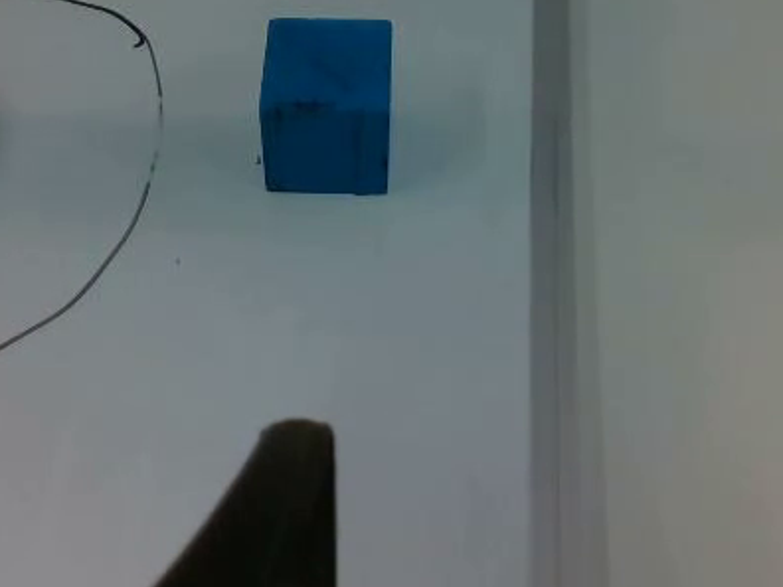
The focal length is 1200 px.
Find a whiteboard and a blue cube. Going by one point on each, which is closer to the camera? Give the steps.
Whiteboard: pixel (28, 483), depth ~ 39.5 cm
Blue cube: pixel (329, 66), depth ~ 45.1 cm
Depths: 39.5 < 45.1
Closer to the camera: whiteboard
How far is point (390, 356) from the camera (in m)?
0.426
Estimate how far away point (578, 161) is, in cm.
49.0
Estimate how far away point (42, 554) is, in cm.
37.9
